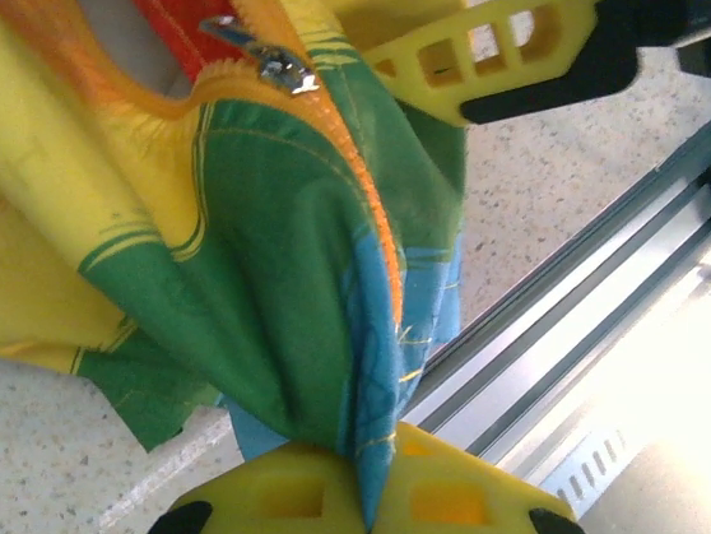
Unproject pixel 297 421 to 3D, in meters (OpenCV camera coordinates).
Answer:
(-0.009, 0.025, 0.081)

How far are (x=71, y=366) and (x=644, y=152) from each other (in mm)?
324

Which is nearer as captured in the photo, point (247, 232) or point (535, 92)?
point (247, 232)

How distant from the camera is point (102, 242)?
0.304 ft

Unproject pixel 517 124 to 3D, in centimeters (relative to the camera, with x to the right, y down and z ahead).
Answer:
(8.7, -7.6, 26.3)

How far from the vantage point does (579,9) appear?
97 mm

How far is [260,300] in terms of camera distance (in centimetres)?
8.5

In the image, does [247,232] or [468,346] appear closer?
[247,232]

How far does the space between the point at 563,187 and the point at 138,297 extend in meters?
0.248

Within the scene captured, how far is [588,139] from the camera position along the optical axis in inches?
11.17

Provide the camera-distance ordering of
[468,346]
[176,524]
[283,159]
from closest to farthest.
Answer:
[176,524] < [283,159] < [468,346]

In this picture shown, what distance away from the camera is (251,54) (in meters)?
0.102

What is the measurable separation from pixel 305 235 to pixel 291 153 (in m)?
0.016

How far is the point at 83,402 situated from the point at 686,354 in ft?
1.143

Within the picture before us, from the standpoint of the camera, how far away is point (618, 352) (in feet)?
0.973

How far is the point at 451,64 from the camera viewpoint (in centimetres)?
11.6

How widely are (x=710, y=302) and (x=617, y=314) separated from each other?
9.0 centimetres

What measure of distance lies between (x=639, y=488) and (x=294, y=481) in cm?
32.0

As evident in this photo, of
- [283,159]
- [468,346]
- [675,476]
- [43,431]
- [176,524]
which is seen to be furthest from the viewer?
[675,476]

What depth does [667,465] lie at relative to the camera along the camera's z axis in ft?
1.038

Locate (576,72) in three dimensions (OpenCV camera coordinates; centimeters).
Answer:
(4.6, -4.1, 10.3)

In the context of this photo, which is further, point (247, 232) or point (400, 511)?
point (247, 232)

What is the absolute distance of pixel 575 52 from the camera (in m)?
0.101
